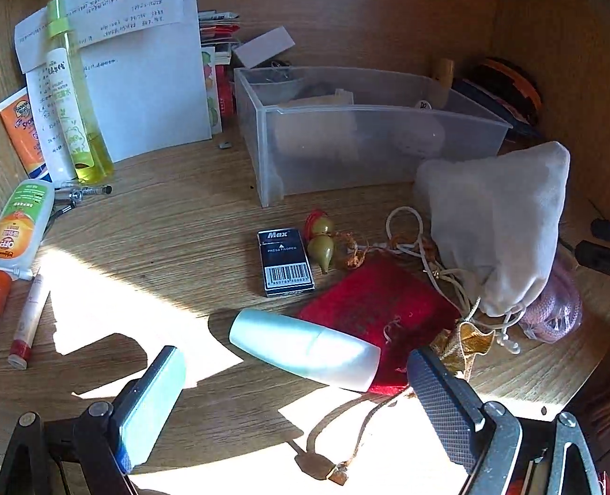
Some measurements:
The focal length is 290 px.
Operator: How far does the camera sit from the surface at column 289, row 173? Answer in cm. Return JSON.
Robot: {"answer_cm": 20.8}
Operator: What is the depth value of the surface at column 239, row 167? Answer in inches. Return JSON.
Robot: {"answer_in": 10.2}
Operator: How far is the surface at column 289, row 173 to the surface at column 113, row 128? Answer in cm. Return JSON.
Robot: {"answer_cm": 22.1}
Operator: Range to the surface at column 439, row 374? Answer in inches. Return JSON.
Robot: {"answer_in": 3.2}
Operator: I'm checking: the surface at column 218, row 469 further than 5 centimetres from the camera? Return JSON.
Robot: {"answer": true}
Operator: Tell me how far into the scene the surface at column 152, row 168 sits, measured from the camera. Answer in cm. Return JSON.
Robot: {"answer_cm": 26.2}
